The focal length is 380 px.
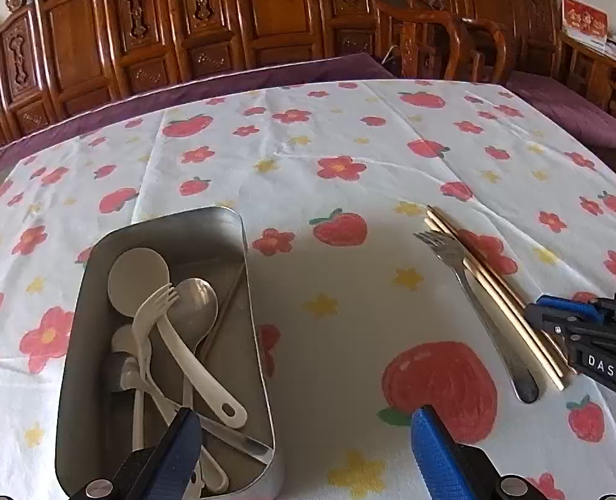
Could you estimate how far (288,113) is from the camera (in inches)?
21.42

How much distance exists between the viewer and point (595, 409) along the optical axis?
7.62 inches

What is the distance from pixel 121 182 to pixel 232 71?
89.6 cm

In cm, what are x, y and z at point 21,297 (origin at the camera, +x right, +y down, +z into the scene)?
(-29.5, 3.4, 30.5)

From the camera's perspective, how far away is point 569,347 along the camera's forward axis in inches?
7.17

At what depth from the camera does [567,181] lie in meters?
0.409

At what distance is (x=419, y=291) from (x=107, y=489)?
0.255 meters

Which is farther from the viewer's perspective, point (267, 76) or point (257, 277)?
point (267, 76)

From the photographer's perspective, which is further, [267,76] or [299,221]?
[267,76]

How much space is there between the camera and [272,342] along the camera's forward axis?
0.253 meters

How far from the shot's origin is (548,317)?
0.228 metres

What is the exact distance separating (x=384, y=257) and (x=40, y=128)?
140.9cm

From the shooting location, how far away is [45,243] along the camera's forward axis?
366 mm

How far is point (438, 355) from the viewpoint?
9.37 inches

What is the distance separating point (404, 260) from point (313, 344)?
109mm

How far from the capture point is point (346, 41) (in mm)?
1164

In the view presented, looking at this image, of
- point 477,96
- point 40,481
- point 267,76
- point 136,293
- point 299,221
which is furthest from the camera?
point 267,76

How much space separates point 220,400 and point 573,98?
140.5 cm

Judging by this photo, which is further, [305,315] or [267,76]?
[267,76]

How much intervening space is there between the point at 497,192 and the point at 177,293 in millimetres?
340

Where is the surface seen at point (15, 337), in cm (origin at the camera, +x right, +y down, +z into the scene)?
(-27.5, 6.7, 26.8)

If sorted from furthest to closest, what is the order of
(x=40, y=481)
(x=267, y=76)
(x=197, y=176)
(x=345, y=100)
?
(x=267, y=76), (x=345, y=100), (x=197, y=176), (x=40, y=481)

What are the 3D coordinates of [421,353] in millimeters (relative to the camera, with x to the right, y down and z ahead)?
(77, 68, 240)
